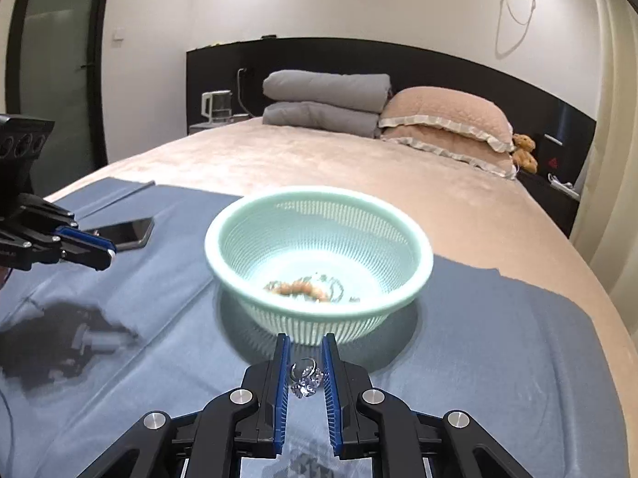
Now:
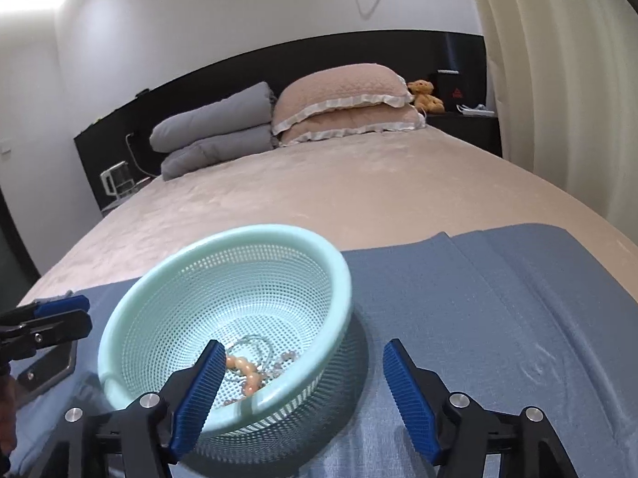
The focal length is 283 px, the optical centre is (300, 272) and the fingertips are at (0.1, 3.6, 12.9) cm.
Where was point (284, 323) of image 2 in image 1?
[359, 277]
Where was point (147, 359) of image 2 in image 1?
[236, 259]
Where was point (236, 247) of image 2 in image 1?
[340, 205]
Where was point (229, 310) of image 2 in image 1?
[315, 250]
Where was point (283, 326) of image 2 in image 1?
[357, 279]
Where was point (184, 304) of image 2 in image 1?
[278, 231]
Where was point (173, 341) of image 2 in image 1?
[259, 255]
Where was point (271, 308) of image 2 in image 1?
[350, 263]
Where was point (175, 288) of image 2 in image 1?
[275, 215]
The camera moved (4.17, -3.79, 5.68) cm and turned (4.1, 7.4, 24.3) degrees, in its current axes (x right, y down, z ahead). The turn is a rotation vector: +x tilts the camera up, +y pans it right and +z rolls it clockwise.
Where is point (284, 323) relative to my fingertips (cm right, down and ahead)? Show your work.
In image 1: (359, 277)
Lens distortion: small
With the camera's turn undone = (359, 277) rotated by (-4.1, -7.4, -24.3) degrees = (324, 280)
Parallax in y = 280 − 323 = -43 px
Pixels from centre = 280 − 272 = 8 px
Depth = (focal length × move down − pixels from centre × move ahead) ÷ parallax = (283 × (-3.79) − 8 × 5.68) ÷ (-43) = (-1072.57 − 45.44) ÷ (-43) = -1118.01 ÷ (-43) = 26.0 cm
Right of the camera = (x − centre x) × depth ÷ focal length = (284 − 300) × 26.0 ÷ 283 = -1.5 cm
Down from the camera = (y − centre y) × depth ÷ focal length = (323 − 272) × 26.0 ÷ 283 = 4.7 cm
From the fingertips = (right, down, depth) − fingertips = (-1.5, 4.7, 26.0) − (0.1, 3.6, 12.9) = (-1.6, 1.1, 13.1) cm
If I closed now, would that point be between the fingertips? no
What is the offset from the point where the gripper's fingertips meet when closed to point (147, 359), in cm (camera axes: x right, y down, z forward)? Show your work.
In image 1: (236, 259)
Lens distortion: too large to triangulate
Depth by eye ≈ 21.9 cm
Right of the camera ≈ -13.7 cm
Down from the camera ≈ 7.8 cm
From the fingertips = (right, down, depth) − fingertips = (-13.7, 7.8, 21.9) − (0.1, 3.6, 12.9) = (-13.8, 4.2, 9.0) cm
If I closed now, would that point be between the fingertips? no
